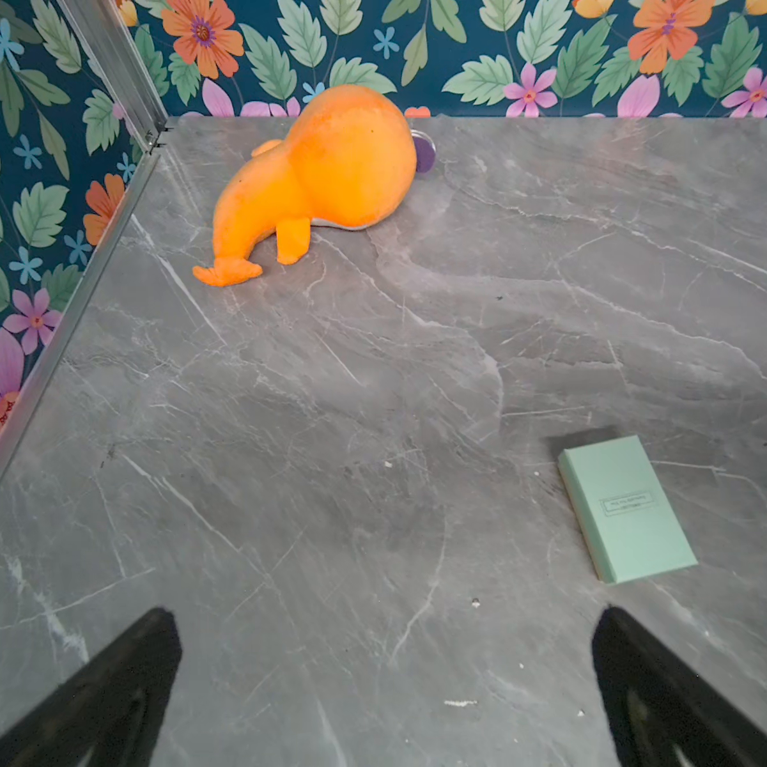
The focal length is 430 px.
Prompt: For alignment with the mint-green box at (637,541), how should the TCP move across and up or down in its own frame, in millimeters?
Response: right by 147, then down by 108

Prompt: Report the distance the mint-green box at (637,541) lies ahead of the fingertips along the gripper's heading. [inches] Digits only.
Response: 5.1

